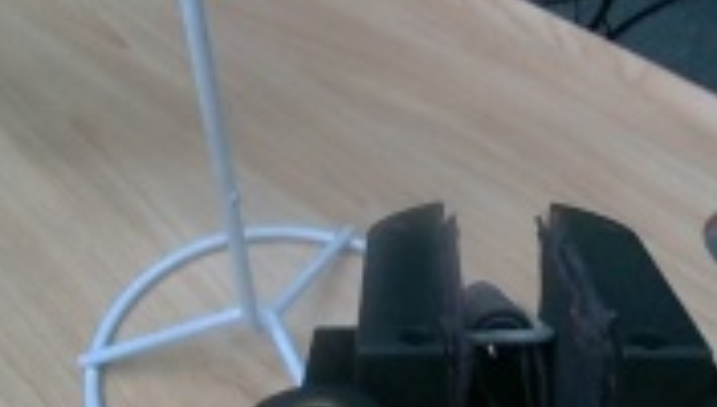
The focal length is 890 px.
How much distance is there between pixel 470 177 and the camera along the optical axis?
412 millimetres

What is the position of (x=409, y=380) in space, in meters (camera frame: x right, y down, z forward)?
(0.005, 0.016, 0.078)

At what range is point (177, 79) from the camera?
46.5cm

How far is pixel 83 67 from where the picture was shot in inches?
18.60

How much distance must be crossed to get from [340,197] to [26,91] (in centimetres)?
17.7

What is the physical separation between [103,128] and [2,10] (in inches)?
5.12

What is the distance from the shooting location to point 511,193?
1.319ft

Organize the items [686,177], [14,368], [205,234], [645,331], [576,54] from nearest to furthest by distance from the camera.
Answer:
[645,331]
[14,368]
[205,234]
[686,177]
[576,54]

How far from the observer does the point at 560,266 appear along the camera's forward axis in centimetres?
9.3

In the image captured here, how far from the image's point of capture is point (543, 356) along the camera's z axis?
9.1 centimetres

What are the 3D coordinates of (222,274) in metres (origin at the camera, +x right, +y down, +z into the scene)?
(-0.055, 0.030, 0.366)

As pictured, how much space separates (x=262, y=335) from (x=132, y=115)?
6.22 inches

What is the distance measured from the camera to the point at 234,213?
272 millimetres

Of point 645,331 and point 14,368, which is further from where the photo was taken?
point 14,368

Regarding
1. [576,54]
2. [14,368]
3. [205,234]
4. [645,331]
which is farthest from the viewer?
[576,54]

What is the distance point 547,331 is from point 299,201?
12.25 inches

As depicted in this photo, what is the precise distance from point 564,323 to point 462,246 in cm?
29.1

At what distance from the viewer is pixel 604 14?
164.9cm

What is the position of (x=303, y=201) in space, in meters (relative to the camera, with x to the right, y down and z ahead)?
(-0.024, 0.000, 0.400)

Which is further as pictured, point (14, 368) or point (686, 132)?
point (686, 132)

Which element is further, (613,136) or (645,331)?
(613,136)

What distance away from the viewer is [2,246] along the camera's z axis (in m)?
0.378
